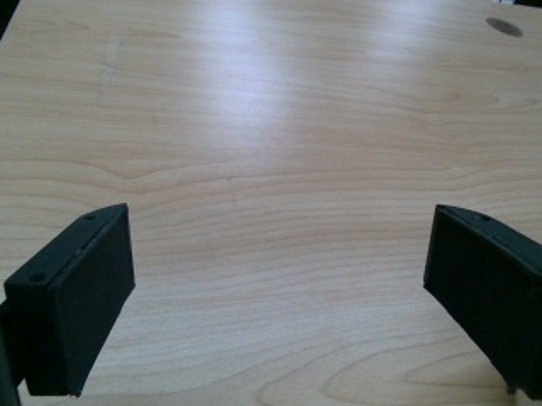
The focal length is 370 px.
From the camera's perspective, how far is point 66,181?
18.6cm

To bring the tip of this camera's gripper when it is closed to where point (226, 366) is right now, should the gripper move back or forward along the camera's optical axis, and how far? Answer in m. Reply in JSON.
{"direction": "forward", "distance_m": 0.040}

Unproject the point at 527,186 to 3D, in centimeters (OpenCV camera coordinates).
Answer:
(18.7, -1.2, 27.9)

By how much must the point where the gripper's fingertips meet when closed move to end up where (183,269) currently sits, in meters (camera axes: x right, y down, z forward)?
(-0.045, 0.026, 0.060)

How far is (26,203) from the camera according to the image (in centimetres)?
17.3

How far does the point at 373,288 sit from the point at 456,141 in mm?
166

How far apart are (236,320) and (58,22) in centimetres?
26.8

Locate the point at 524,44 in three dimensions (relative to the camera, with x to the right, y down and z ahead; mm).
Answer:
(309, -194, 467)

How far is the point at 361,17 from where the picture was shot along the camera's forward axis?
0.41 m

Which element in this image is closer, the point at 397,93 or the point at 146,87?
the point at 146,87

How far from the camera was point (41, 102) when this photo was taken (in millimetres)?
217

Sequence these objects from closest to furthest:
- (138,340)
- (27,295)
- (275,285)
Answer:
(27,295) → (138,340) → (275,285)

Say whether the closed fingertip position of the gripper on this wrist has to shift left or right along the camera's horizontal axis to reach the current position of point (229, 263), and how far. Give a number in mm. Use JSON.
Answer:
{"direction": "left", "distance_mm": 24}

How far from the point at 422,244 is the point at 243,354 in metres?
0.12

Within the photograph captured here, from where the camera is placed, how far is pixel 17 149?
19.1cm

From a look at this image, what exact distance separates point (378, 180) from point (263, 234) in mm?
95

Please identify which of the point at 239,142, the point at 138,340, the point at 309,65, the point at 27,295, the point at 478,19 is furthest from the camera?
the point at 478,19

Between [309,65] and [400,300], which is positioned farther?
[309,65]

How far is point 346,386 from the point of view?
15.9 cm

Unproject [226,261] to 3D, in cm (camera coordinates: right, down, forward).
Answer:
(-2.3, 2.9, 18.2)

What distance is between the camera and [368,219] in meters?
0.22

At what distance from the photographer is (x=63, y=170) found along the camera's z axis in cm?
19.0

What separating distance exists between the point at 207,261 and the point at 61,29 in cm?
22.6

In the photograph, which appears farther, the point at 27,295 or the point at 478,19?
the point at 478,19

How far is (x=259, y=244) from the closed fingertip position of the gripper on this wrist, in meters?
0.08

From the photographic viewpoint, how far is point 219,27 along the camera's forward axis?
32.5cm

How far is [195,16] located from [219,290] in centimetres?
26.8
